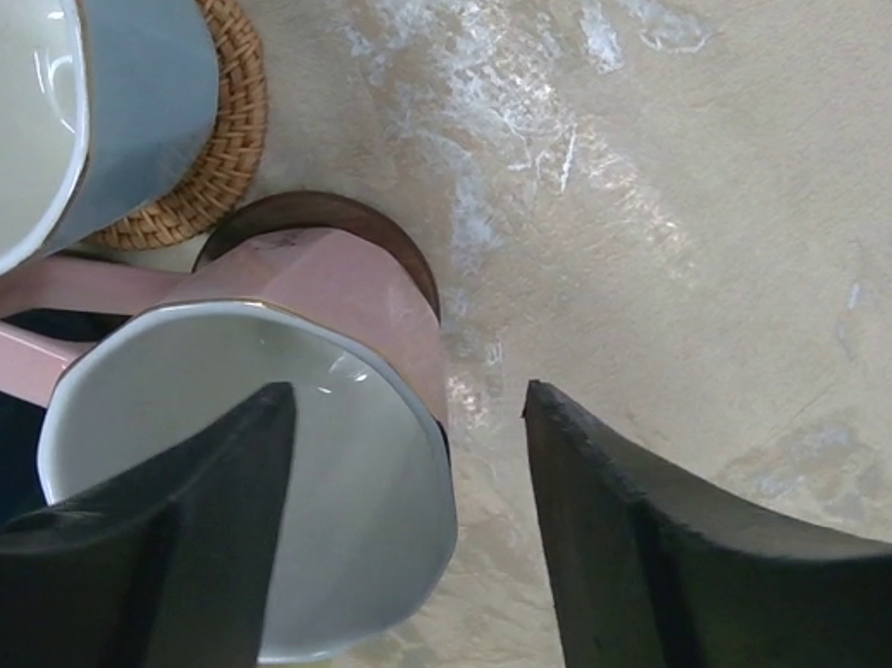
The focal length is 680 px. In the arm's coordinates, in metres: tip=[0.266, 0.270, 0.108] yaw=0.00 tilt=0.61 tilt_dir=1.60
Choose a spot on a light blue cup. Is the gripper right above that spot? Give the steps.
Light blue cup: pixel (4, 81)
Spot straight below the gripper: (414, 302)
Gap right in the image ≈ -0.105 m
Gap up in the image ≈ 0.070 m
Image right, in the arm's axes = (cos(yaw), sin(yaw)) = (cos(0.00), sin(0.00)) = (1.000, 0.000)
Image up, in the arm's axes = (-sin(yaw), cos(yaw)) = (0.000, 1.000)
Move = gap right · image right + gap up · image up = -0.105 · (1.000, 0.000) + 0.070 · (0.000, 1.000) = (-0.105, 0.070) m
New position = tip + move = (0.266, 0.270) + (-0.105, 0.070) = (0.161, 0.340) m
Distance to move = √((-0.105)² + 0.070²) = 0.126 m
Lined up (within 0.02 m)? 0.126 ≥ 0.02, so no
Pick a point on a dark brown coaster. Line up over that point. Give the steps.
Dark brown coaster: pixel (348, 219)
Spot straight below the gripper: (414, 302)
Gap right in the image ≈ -0.023 m
Gap up in the image ≈ 0.028 m
Image right, in the arm's axes = (cos(yaw), sin(yaw)) = (cos(0.00), sin(0.00)) = (1.000, 0.000)
Image up, in the arm's axes = (-sin(yaw), cos(yaw)) = (0.000, 1.000)
Move = gap right · image right + gap up · image up = -0.023 · (1.000, 0.000) + 0.028 · (0.000, 1.000) = (-0.023, 0.028) m
New position = tip + move = (0.266, 0.270) + (-0.023, 0.028) = (0.243, 0.298) m
Distance to move = √((-0.023)² + 0.028²) = 0.036 m
Lined up to begin with (within 0.02 m)? 0.036 ≥ 0.02, so no
